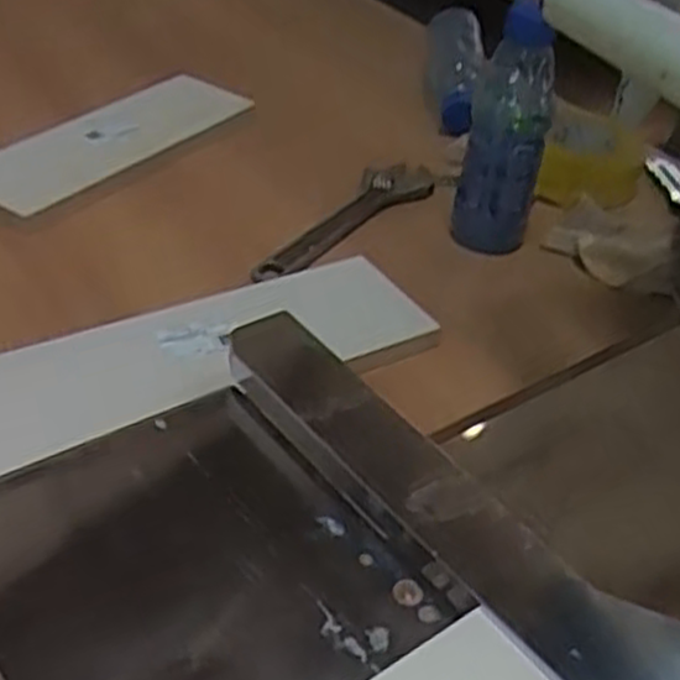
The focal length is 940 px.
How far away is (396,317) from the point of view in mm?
683

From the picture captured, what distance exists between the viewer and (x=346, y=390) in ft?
1.65

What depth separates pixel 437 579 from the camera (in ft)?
1.46

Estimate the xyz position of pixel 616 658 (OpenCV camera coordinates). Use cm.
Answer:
(11.8, 13.6, 39.1)

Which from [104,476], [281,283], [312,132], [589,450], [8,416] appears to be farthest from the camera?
[589,450]

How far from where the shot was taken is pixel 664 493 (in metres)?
1.80

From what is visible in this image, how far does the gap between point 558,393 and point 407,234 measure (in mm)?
1100

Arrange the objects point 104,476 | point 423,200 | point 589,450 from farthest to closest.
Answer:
point 589,450 > point 423,200 > point 104,476

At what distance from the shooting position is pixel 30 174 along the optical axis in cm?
91.4

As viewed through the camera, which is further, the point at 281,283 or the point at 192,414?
the point at 281,283

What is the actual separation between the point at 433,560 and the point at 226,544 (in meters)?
0.10

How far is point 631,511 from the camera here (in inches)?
72.10

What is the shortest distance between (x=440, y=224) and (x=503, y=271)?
0.246ft

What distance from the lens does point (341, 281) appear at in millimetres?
717

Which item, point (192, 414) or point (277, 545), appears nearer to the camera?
point (277, 545)

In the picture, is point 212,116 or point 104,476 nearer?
point 104,476

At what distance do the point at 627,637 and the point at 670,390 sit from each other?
1.45m

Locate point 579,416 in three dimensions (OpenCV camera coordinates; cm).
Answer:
(47.5, 15.1, 184.4)

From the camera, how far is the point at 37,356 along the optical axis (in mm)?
643

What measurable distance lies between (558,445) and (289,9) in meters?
0.97

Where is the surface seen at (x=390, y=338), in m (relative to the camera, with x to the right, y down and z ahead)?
(0.036, -0.001, 0.673)

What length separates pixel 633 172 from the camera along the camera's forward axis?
3.034 feet

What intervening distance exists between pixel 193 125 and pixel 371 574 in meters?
0.62
